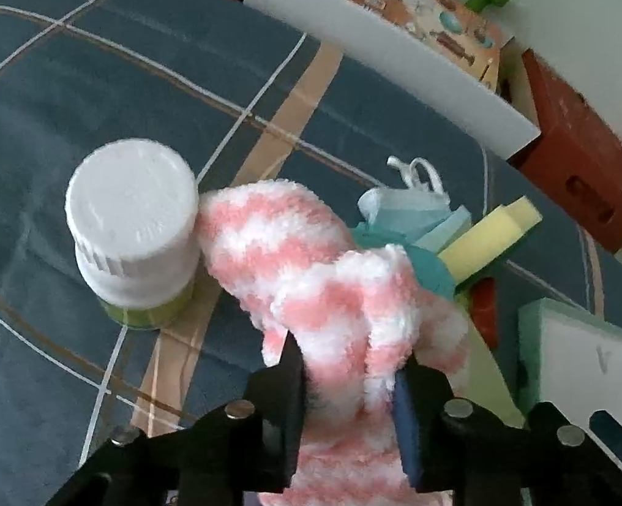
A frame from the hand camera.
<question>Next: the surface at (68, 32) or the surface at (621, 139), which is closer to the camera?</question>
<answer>The surface at (68, 32).</answer>
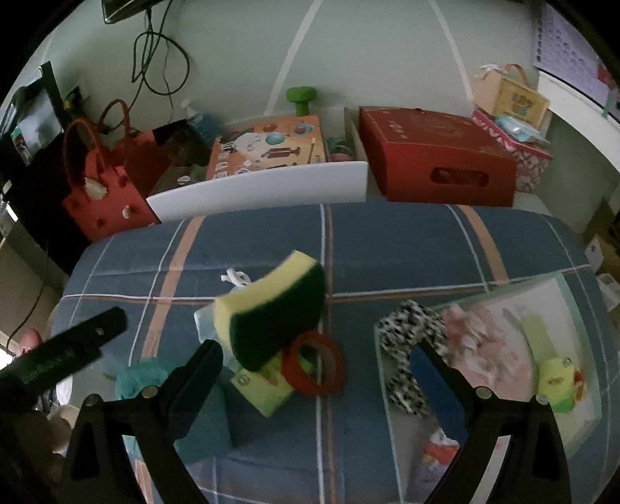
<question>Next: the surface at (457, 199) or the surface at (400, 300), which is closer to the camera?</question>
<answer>The surface at (400, 300).</answer>
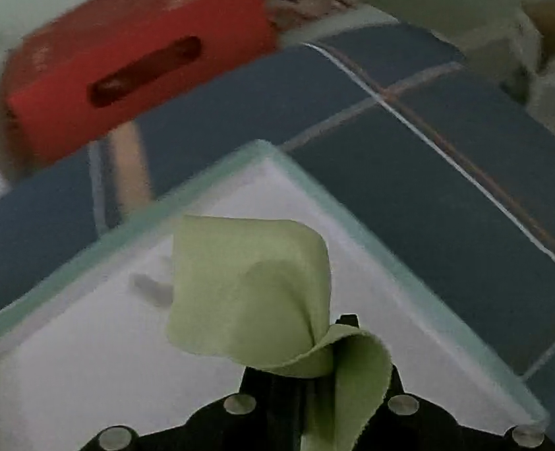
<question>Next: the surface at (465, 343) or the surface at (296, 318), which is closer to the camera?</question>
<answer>The surface at (296, 318).</answer>
